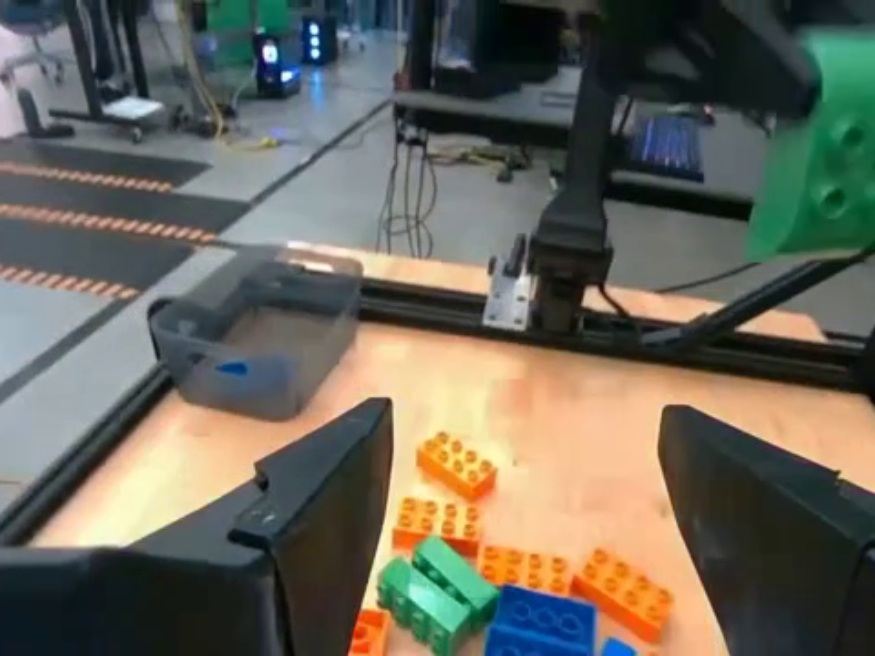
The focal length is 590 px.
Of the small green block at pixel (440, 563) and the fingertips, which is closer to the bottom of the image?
the small green block at pixel (440, 563)
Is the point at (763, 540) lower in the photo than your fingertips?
yes
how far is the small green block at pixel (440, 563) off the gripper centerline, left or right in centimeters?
left by 3.5 centimetres
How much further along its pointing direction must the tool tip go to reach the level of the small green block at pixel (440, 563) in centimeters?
22.6 centimetres
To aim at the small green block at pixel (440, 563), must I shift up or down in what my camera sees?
down
